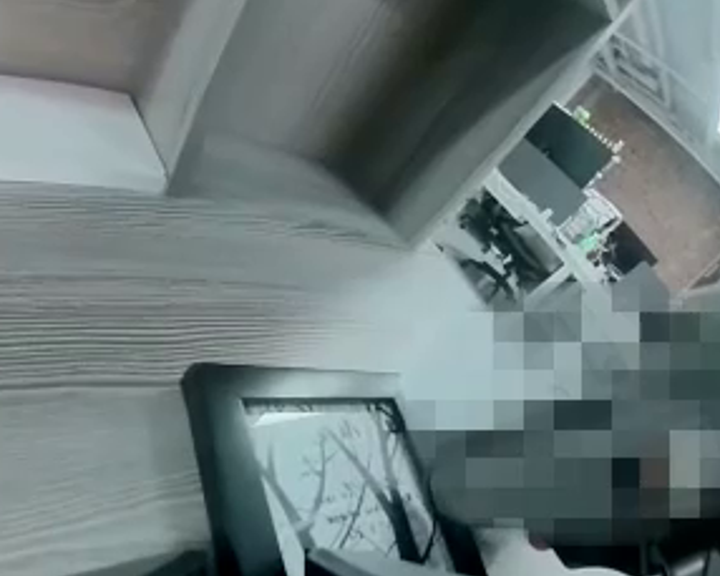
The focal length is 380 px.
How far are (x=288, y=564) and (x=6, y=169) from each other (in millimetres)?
211

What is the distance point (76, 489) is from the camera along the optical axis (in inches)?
2.89

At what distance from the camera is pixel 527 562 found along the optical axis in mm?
174

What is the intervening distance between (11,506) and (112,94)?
276 millimetres

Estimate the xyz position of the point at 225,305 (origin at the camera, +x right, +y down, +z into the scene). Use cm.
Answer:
(-6.0, 0.7, 16.5)

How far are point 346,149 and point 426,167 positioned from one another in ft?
0.306

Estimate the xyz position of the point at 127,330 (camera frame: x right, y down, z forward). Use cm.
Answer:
(-8.5, 1.4, 12.1)

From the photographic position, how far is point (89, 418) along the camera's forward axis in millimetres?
90

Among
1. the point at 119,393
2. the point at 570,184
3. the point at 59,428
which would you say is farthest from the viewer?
the point at 570,184

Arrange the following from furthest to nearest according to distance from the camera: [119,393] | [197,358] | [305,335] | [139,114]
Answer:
[139,114] > [305,335] > [197,358] > [119,393]

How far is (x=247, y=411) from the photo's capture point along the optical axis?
12.0cm

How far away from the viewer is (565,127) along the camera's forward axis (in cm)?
216.7

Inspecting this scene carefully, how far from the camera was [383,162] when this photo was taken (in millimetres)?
419

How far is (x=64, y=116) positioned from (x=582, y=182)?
2.417 meters

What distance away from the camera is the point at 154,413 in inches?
4.18

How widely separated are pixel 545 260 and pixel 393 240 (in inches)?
114.15

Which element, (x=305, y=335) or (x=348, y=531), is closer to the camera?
(x=348, y=531)

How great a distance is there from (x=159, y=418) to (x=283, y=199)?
211mm

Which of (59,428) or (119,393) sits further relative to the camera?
(119,393)

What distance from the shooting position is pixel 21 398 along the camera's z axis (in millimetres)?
79

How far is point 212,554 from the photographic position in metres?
0.085

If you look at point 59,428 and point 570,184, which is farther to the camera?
point 570,184

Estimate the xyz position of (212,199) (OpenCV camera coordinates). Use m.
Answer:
(-0.088, -0.058, 0.225)
